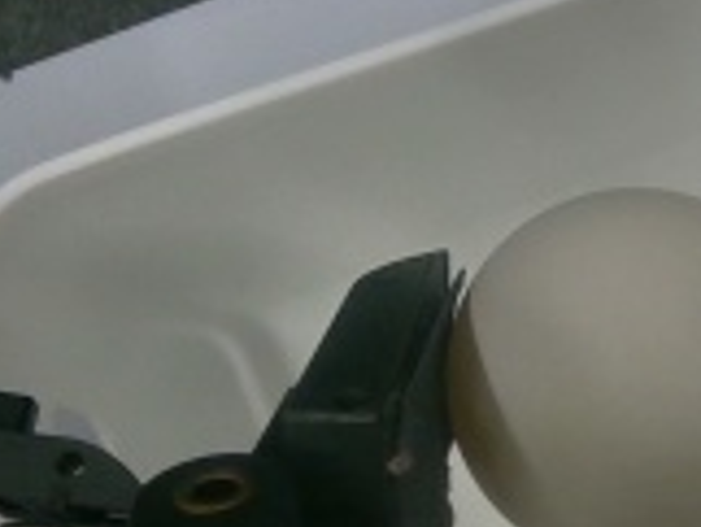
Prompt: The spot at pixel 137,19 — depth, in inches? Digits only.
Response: 41.2

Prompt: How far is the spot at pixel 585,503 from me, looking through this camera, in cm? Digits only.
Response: 8.4

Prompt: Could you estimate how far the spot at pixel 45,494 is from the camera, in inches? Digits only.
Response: 4.7

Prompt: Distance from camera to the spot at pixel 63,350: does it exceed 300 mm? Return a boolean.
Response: false

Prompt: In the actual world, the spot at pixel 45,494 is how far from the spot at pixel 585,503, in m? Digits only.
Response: 0.067

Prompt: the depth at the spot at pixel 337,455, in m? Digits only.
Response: 0.074

